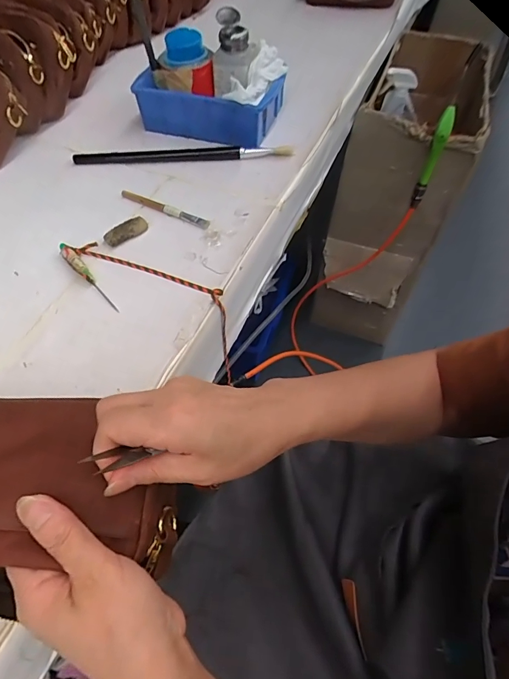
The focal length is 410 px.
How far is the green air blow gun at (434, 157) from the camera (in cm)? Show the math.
Edges: (453, 105), (412, 208)
Physical size across the line of sight ≈ 20.9 cm
Size in the image = √((453 − 412)² + (208 − 105)²) = 111 px
Depth = focal length × physical size ÷ size in the image = 410 × 20.9 ÷ 111 = 77.2 cm
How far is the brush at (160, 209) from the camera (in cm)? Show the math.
Edges: (121, 192), (208, 226)
Physical size across the line of sight ≈ 11.6 cm
Size in the image = √((208 − 121)² + (226 − 192)²) = 93 px
Depth = focal length × physical size ÷ size in the image = 410 × 11.6 ÷ 93 = 51.1 cm
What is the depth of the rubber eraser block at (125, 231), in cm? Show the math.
Edges: (104, 242), (146, 221)
Physical size across the line of sight ≈ 5.6 cm
Size in the image = √((146 − 104)² + (242 − 221)²) = 47 px
Depth = focal length × physical size ÷ size in the image = 410 × 5.6 ÷ 47 = 48.9 cm
